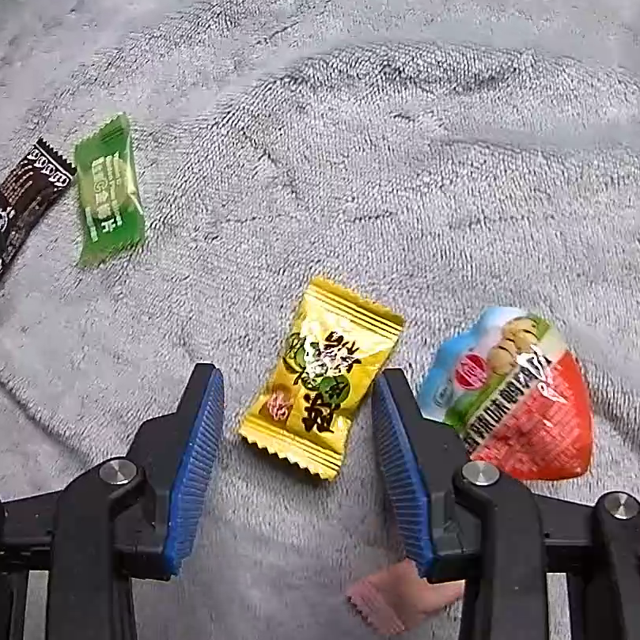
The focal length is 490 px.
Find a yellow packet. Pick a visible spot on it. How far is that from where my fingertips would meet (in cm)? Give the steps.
Where the fingertips would meet: pixel (296, 391), depth ≈ 12.9 cm
Yellow packet: pixel (319, 377), depth ≈ 12.2 cm
Forward = object depth − fingertip depth = 12.2 − 12.9 = -0.7 cm
Right of the fingertips ≈ 0.6 cm
Down from the fingertips ≈ -0.6 cm
Total distance = √(forward² + right² + down²) = √((-0.7)² + 0.6² + (-0.6)²) = 1.1 cm
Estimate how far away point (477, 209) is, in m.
0.133
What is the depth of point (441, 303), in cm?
12.8
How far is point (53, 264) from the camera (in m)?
0.154
